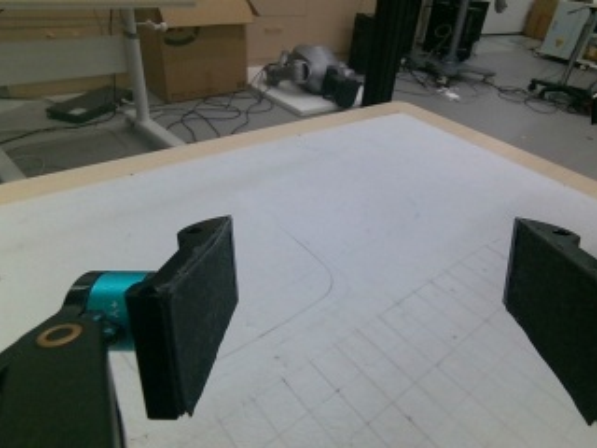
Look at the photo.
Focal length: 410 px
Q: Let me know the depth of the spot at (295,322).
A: 0.262 m
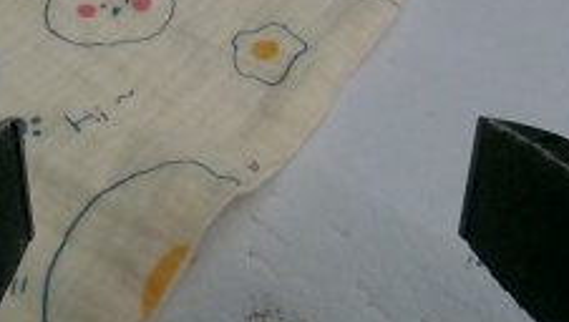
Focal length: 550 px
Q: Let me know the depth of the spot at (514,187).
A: 0.093 m
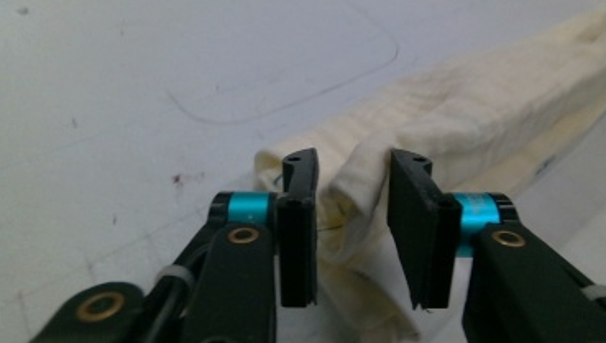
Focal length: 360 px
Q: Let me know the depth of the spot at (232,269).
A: 0.061 m
